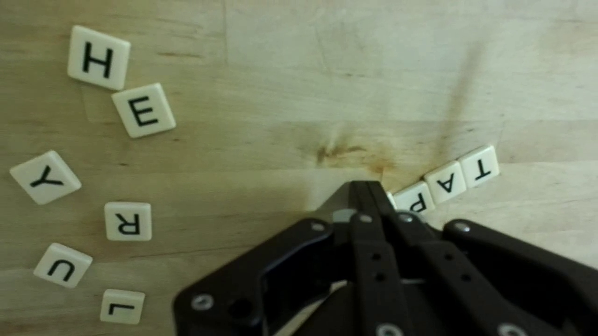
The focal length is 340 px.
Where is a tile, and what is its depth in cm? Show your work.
Pixel: (44, 176)
Endpoints: (23, 188), (69, 167)
Apparent size = sqrt((69 - 23)^2 + (188 - 167)^2) = 51 px
True size: about 2.0 cm
Depth = focal length * true size / apparent size = 340 * 2.0 / 51 = 13.3 cm
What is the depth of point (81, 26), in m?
0.123
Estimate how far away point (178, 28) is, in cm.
13.1
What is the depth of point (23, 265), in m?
0.160
